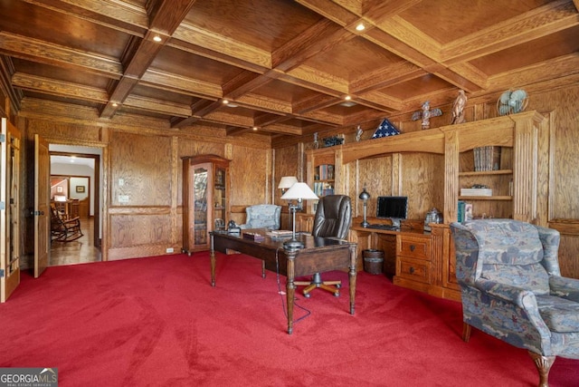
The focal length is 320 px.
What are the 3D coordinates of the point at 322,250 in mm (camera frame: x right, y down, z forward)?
(299, 516, 2877)

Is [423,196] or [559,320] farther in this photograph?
[423,196]

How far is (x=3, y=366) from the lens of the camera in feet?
7.00

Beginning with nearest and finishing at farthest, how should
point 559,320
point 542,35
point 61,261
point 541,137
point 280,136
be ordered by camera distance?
point 559,320 → point 542,35 → point 541,137 → point 61,261 → point 280,136

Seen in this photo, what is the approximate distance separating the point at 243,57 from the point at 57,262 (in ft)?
16.0

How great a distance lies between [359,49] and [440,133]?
1567 mm

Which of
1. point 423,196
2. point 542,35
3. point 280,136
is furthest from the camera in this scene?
point 280,136

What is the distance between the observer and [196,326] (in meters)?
2.80

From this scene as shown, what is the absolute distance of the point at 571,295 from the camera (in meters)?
2.28

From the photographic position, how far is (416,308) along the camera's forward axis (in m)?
3.28

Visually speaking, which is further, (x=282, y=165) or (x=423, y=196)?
(x=282, y=165)

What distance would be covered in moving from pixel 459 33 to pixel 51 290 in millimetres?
5234

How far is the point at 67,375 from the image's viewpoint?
80.0 inches

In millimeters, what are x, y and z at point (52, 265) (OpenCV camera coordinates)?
(-3891, 1171, 5203)

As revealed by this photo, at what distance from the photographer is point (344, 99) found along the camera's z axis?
4352 mm

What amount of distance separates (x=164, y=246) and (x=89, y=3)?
4.63 metres

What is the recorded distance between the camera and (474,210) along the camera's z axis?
396 cm

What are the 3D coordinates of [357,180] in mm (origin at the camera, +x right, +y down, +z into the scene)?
(1169, -217, 5434)

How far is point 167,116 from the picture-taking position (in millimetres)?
5965

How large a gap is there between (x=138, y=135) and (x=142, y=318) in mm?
3984

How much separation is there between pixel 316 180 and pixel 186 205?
253 cm

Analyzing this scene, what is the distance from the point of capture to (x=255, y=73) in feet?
11.9

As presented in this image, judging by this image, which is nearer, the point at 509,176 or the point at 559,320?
the point at 559,320
